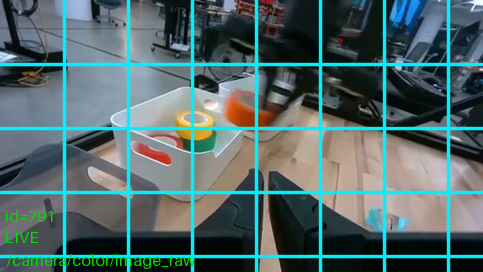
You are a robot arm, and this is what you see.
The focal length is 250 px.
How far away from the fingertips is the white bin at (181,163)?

19.4 centimeters.

